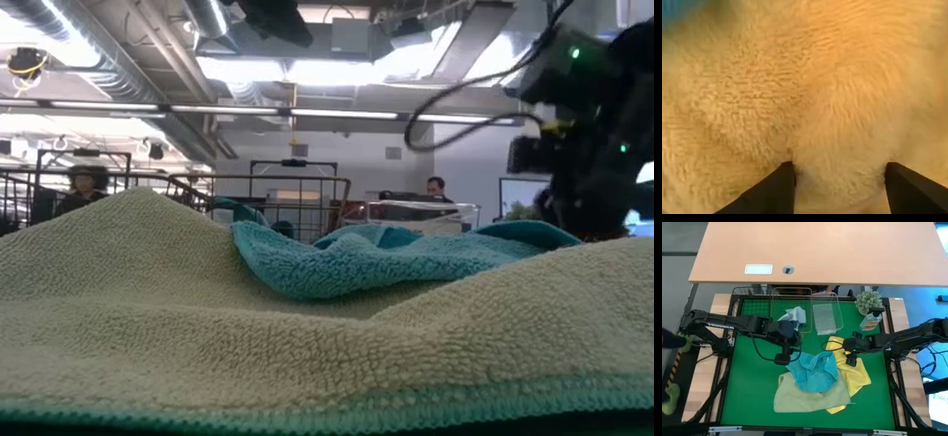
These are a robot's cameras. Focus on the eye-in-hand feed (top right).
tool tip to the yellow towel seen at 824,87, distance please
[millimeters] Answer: Around 40 millimeters, I'd say.
